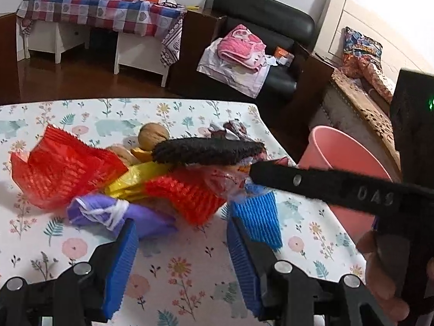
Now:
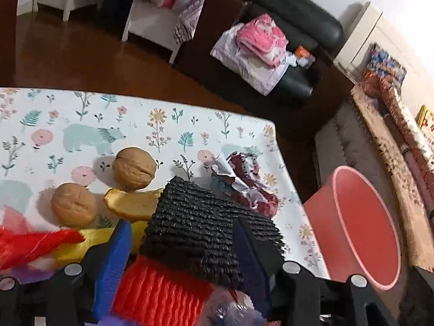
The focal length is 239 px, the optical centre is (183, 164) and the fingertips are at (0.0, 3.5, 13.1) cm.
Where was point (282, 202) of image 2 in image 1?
[271, 154]
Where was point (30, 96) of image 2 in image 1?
[65, 105]
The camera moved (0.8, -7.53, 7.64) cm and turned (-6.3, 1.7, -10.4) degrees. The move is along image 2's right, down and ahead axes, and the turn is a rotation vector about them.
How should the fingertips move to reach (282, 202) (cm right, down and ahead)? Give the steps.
Same point in image 1: (271, 154)
Lens distortion: small
With the camera's turn undone = (271, 154) rotated by (6.3, -1.7, 10.4) degrees = (266, 143)
Parallax in y = 143 - 202 = -59 px
Pixels from centre = 143 - 164 = -21 px
Depth = (focal length * move down - pixels from centre * move ahead) / parallax = (239 * (-7.53) - (-21) * 7.64) / (-59) = (-1799.67 - (-160.44)) / (-59) = -1639.23 / (-59) = 27.8 cm
Right of the camera: about 12.3 cm
Down from the camera: about 4.7 cm
From the fingertips = (right, down, depth) - fingertips = (12.3, 4.7, 27.8) - (0.0, 3.5, 13.1) = (12.3, 1.2, 14.7) cm
Between the fingers? no
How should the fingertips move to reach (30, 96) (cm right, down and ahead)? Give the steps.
Same point in image 1: (65, 105)
Lens distortion: noticeable, but triangulation still works here
With the camera's turn undone = (65, 105) rotated by (6.3, -1.7, 10.4) degrees = (67, 53)
Parallax in y = 53 - 96 = -43 px
Pixels from centre = 53 - 164 = -111 px
Depth = (focal length * move down - pixels from centre * move ahead) / parallax = (239 * (-7.53) - (-111) * 7.64) / (-43) = (-1799.67 - (-848.04)) / (-43) = -951.63 / (-43) = 22.1 cm
Right of the camera: about -17.3 cm
Down from the camera: about -7.7 cm
From the fingertips = (right, down, depth) - fingertips = (-17.3, -7.7, 22.1) - (0.0, 3.5, 13.1) = (-17.3, -11.2, 9.0) cm
Between the fingers? no
